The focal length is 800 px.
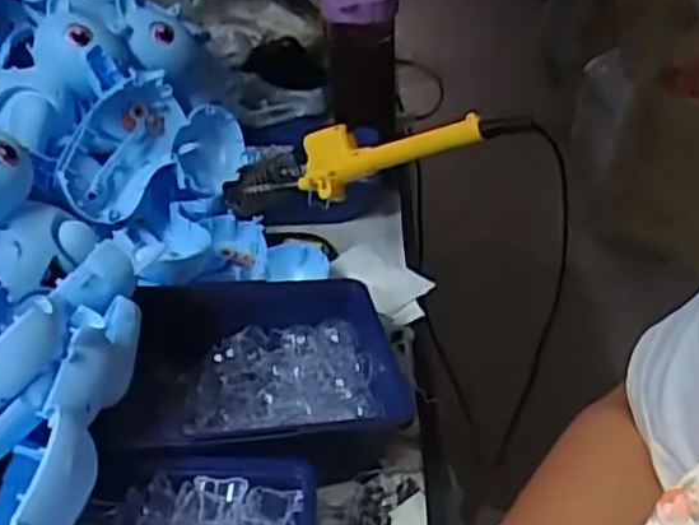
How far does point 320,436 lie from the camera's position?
16.34 inches

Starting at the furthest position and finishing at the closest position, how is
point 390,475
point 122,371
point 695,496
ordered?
point 390,475
point 122,371
point 695,496

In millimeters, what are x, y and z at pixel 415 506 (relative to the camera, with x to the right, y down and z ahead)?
(37, 137, 449)

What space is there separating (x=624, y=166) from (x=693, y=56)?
0.28 meters

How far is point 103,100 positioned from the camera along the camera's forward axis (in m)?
0.60

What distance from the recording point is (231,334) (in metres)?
0.53

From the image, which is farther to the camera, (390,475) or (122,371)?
(390,475)

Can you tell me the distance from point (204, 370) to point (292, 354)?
0.06 m

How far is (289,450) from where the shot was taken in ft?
1.35

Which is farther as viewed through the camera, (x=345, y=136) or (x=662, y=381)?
(x=345, y=136)

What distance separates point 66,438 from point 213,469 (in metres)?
0.09

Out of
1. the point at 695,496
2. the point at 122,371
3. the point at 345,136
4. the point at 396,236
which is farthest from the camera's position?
the point at 396,236

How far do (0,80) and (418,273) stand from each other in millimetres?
352

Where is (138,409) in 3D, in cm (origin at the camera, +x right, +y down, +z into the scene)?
(-12.1, 8.4, 45.9)

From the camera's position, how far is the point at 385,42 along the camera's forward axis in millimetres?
737

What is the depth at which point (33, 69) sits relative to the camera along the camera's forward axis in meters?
0.61

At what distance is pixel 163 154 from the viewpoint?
0.62 metres

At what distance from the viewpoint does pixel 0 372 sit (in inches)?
14.11

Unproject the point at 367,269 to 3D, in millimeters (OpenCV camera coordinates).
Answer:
(14, 6, 638)

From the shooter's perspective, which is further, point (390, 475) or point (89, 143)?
point (89, 143)

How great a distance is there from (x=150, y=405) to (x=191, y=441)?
0.07 metres

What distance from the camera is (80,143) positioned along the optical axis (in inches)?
23.01
